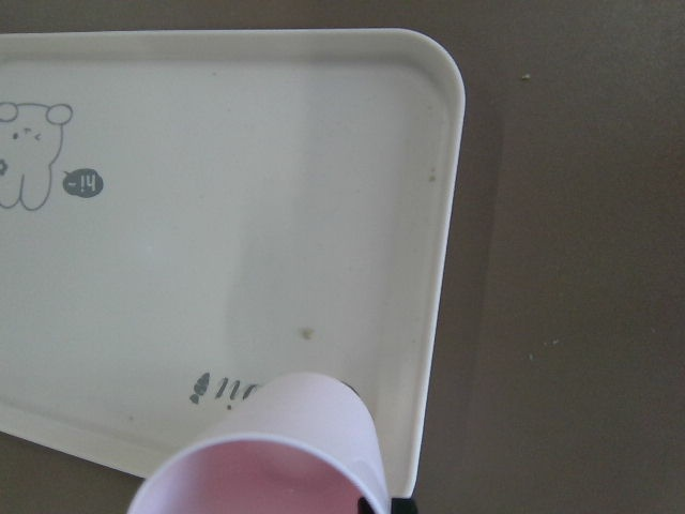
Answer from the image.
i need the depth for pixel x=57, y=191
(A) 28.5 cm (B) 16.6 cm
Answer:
(A)
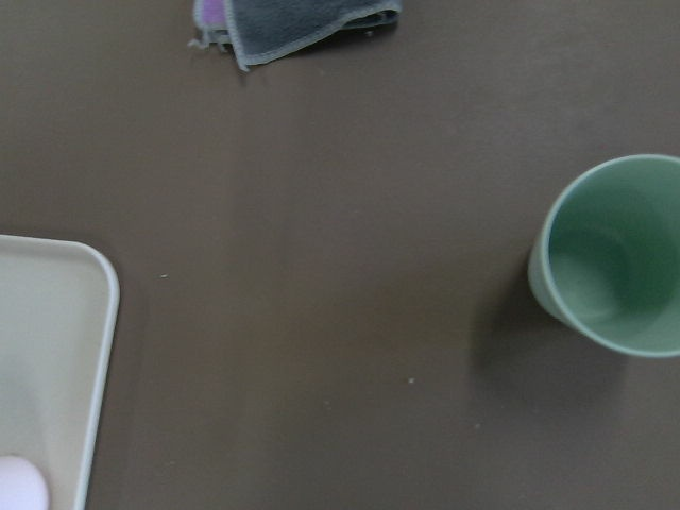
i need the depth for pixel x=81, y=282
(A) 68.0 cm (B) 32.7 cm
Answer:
(B)
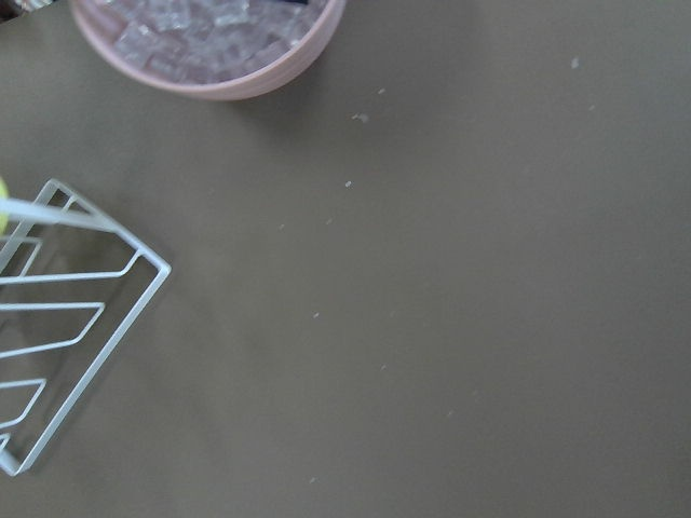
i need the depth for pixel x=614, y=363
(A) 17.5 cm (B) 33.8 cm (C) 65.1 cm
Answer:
(B)
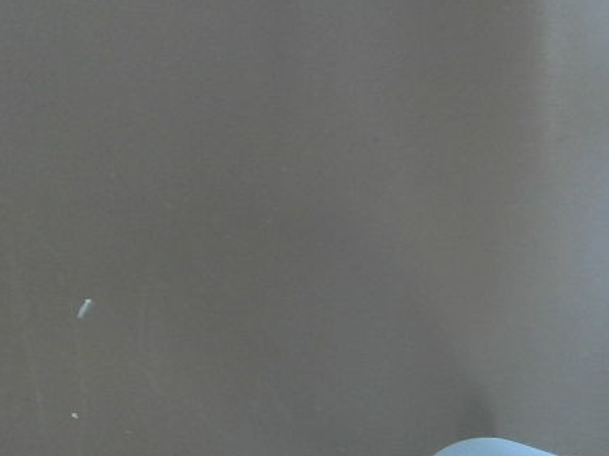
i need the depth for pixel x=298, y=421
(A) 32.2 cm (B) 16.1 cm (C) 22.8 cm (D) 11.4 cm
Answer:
(C)
